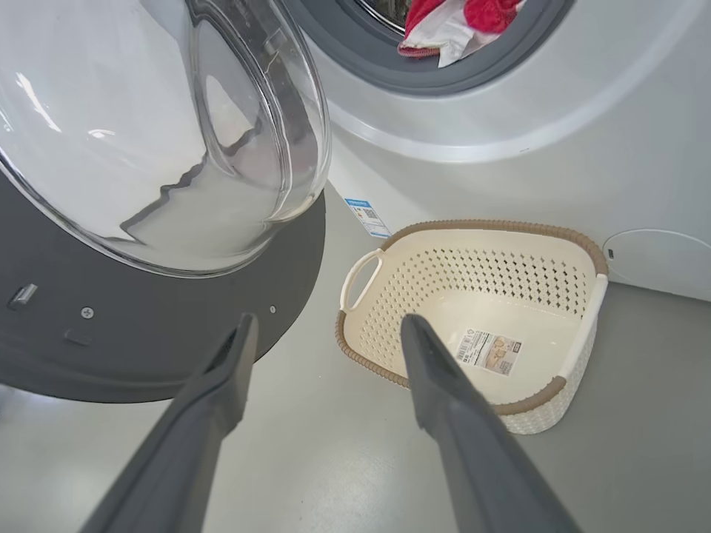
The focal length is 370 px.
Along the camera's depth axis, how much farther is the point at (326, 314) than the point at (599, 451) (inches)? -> 12.4 inches
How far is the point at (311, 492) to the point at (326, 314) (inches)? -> 11.8 inches
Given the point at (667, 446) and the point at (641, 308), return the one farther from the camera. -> the point at (641, 308)
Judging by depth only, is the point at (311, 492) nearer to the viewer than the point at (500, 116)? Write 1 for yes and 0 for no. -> 0
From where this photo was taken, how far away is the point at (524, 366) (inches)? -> 18.0 inches
